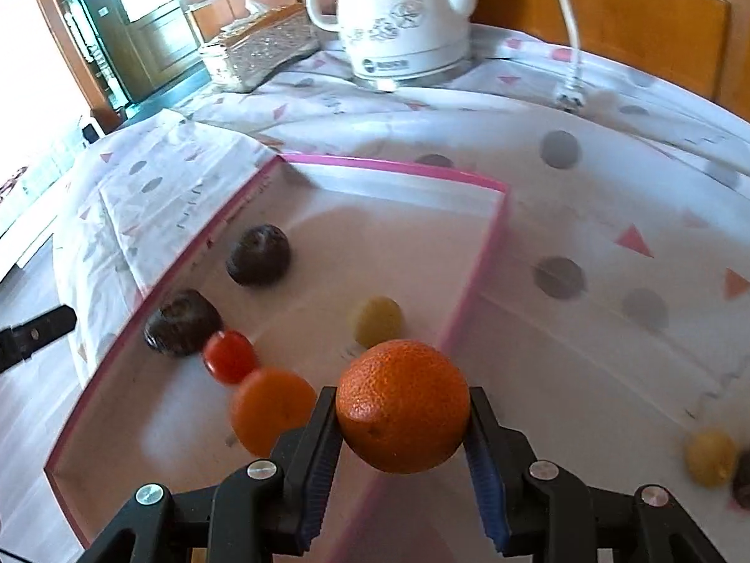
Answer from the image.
Q: Which way would a fan aimed from the orange at pixel (402, 406) at the small yellow fruit at pixel (711, 457) push the air, left or right as seen by the camera?
A: Right
Q: If this picture were rotated 180 degrees, would the small yellow fruit at pixel (711, 457) end up to the right or left of the white glazed kettle at pixel (404, 15)?
A: Left
Q: Of two statements, 'the embossed tissue box at pixel (260, 50) is left of the centre' and 'the embossed tissue box at pixel (260, 50) is right of the centre', which is true, the first or the second?
A: The first
Q: If a horizontal line sweeps down the photo from its top edge, which would it touch first, the orange at pixel (402, 406) or the white glazed kettle at pixel (404, 15)?
A: The white glazed kettle
Q: Consider two claims. First: the white glazed kettle at pixel (404, 15) is farther from the lens than the orange at pixel (402, 406). Second: the orange at pixel (402, 406) is farther from the lens than the white glazed kettle at pixel (404, 15). Which one is correct, the second claim or the first claim?
A: The first claim
